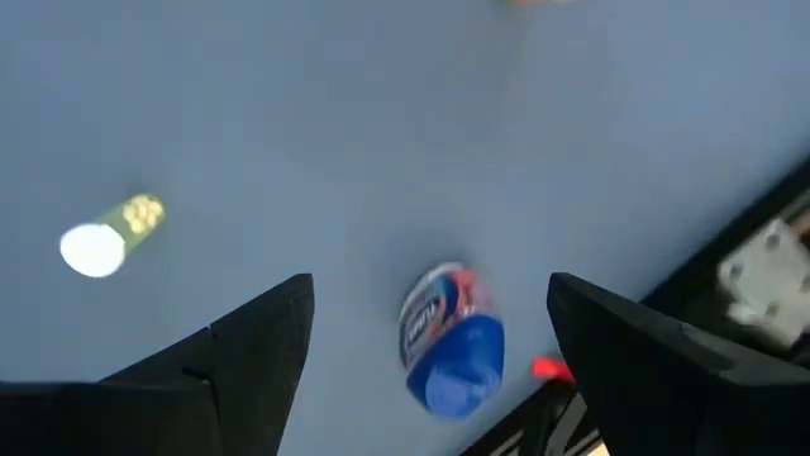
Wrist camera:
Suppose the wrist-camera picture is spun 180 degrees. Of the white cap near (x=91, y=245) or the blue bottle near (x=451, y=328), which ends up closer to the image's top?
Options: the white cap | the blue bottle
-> the blue bottle
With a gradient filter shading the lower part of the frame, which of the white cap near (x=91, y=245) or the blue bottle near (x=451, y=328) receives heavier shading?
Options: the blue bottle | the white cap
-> the blue bottle
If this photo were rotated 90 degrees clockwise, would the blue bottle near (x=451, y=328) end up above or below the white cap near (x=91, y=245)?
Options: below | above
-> below
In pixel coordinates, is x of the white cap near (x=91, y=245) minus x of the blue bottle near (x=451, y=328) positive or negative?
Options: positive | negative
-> negative
